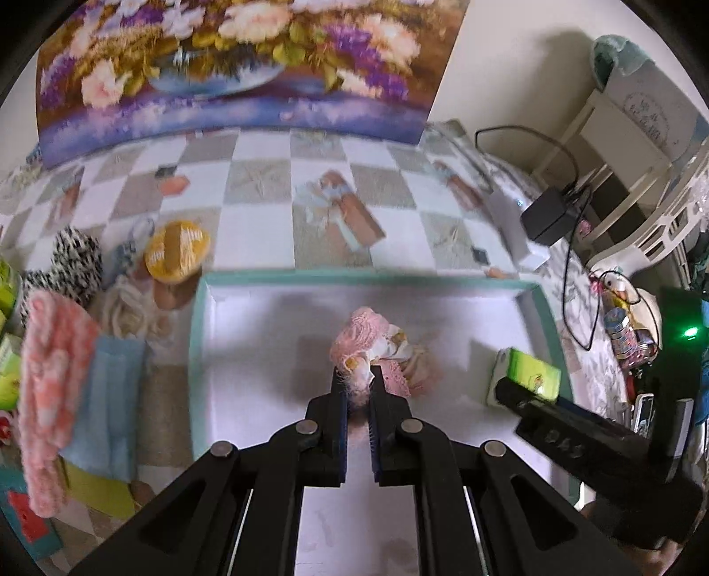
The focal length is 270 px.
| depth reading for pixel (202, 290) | 14.3 cm. |
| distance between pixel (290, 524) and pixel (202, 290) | 13.8 cm. |
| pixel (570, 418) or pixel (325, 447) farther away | Pixel (570, 418). |
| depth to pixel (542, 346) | 22.4 cm. |
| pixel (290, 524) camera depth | 4.1 cm. |
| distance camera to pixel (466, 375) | 19.6 cm. |
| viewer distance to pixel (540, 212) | 24.6 cm. |
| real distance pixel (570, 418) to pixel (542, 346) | 15.6 cm. |
